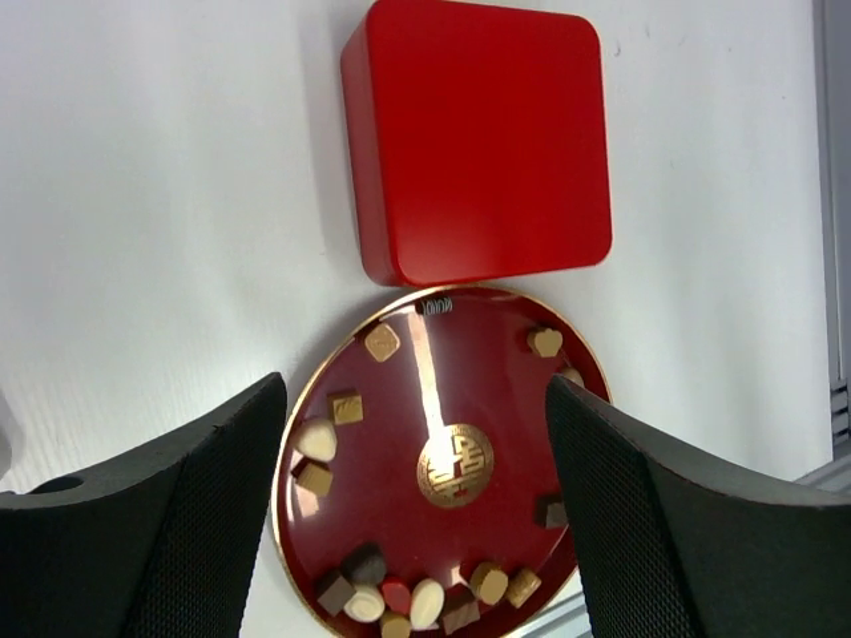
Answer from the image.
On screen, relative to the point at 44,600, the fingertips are higher.
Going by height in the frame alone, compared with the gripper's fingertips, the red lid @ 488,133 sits higher.
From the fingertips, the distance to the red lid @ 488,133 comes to 0.251 m.
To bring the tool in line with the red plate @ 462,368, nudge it right.
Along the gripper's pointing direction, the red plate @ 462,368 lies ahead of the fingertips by 0.161 m.
